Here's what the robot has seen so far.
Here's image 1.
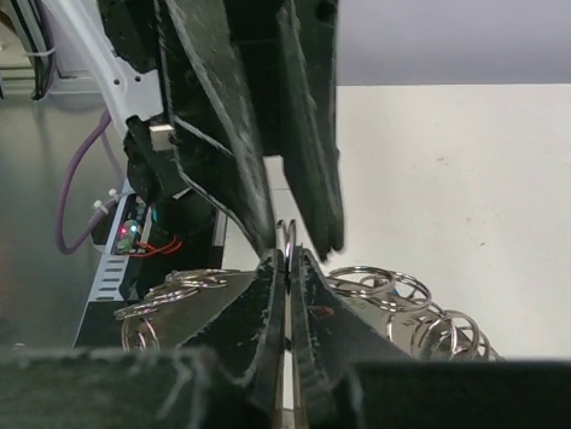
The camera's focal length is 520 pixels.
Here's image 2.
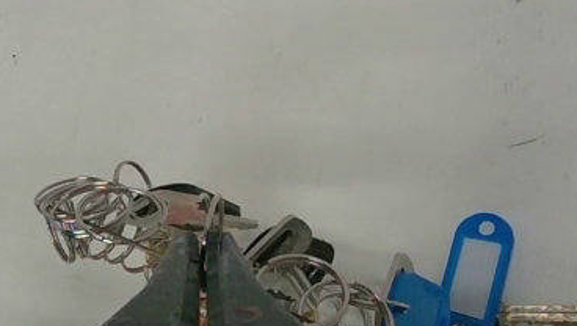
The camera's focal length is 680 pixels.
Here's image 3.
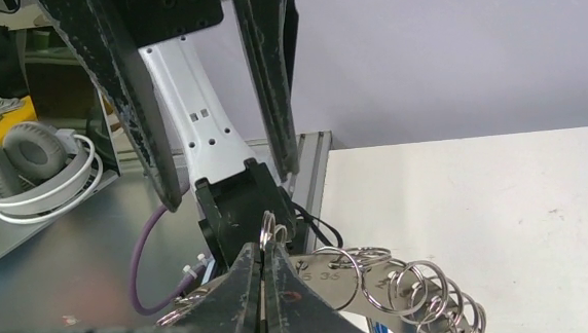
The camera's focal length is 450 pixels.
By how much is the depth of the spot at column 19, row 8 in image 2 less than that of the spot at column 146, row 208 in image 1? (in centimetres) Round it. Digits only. 14
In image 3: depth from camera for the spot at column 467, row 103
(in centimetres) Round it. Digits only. 66
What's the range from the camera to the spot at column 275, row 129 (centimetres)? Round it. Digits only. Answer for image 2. 33
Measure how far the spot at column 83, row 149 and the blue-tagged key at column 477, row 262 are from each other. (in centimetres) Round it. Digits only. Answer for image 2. 23
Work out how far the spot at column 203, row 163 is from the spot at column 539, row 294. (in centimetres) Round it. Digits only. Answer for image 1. 42
